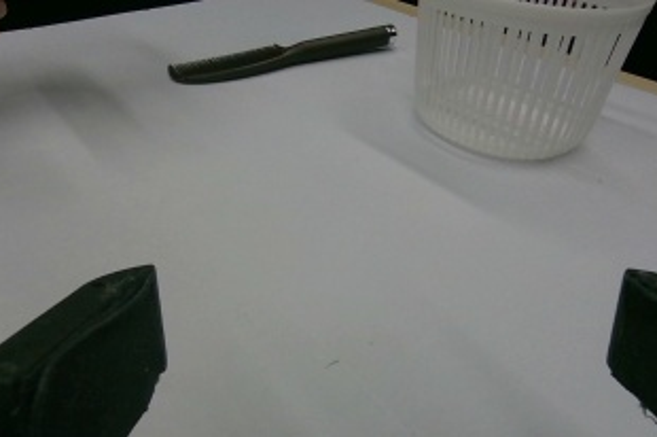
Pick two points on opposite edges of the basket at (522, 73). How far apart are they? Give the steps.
Real size ≈ 12.4 cm
Edge pixels: (416, 80), (613, 80)
Size in the image = 613 − 416 = 197 px
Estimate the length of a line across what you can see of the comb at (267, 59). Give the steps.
Real size ≈ 22.1 cm
Edge pixels: (172, 78), (394, 35)
Size in the image = √((394 − 172)² + (78 − 35)²) = 226 px
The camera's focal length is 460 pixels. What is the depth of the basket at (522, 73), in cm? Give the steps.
Depth = focal length × real size / size in the image = 460 × 12.4 / 197 = 29.0 cm
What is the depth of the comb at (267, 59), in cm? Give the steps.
Depth = focal length × real size / size in the image = 460 × 22.1 / 226 = 45.0 cm
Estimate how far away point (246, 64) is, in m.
0.415
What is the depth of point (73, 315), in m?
0.066
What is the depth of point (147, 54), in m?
0.458
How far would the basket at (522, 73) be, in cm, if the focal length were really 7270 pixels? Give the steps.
Depth = focal length × real size / size in the image = 7270 × 12.4 / 197 = 457.6 cm
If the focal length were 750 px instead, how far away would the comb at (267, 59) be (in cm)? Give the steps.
Depth = focal length × real size / size in the image = 750 × 22.1 / 226 = 73.3 cm
